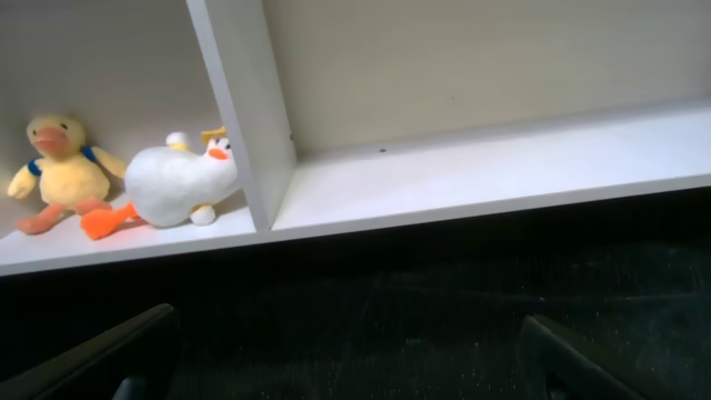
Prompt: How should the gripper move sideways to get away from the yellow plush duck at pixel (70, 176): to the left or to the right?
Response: right

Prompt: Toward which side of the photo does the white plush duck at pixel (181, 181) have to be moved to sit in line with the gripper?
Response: right

